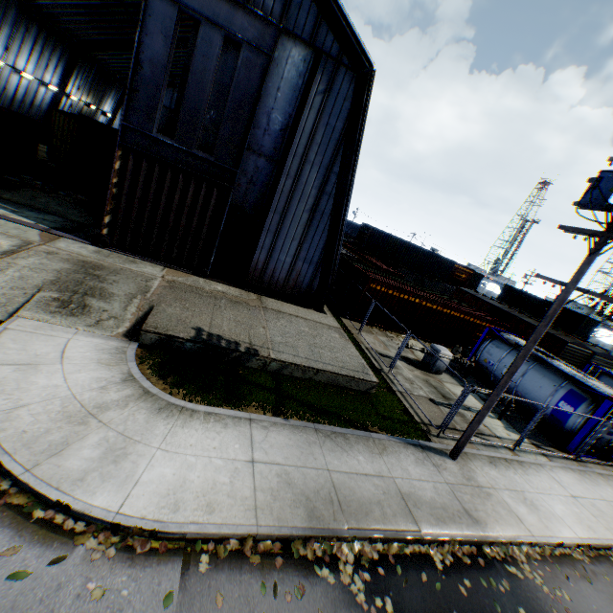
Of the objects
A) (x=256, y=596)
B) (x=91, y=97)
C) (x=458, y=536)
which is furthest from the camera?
(x=91, y=97)

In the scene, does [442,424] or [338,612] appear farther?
[442,424]

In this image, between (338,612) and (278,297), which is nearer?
(338,612)

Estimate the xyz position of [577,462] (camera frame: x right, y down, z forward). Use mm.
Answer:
(11428, 6574, 12945)

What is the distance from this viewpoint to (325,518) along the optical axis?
6098 mm

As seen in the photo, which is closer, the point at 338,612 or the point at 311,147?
the point at 338,612

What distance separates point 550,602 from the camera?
6.53 metres

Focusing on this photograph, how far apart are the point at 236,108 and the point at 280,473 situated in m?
13.2

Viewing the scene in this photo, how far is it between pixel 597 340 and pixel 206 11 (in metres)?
70.4

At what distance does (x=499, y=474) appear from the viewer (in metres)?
9.87

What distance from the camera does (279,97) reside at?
499 inches

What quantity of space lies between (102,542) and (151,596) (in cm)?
108

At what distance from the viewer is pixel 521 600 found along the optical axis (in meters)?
6.34

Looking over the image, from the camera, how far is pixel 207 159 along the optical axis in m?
12.9

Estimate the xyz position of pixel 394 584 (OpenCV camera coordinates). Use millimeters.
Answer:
(1612, 5117, 5637)

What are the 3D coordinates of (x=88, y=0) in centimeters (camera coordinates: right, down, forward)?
(-1790, -2513, 2517)

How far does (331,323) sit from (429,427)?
669 cm

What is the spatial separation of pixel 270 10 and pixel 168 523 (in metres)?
16.1

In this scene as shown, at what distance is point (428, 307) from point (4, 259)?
20.4 meters

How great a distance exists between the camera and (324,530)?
5.87 metres

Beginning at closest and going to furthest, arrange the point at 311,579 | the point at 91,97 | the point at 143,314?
the point at 311,579 < the point at 143,314 < the point at 91,97

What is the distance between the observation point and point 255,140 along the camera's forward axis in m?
13.1

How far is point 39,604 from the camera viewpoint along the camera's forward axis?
3.79m
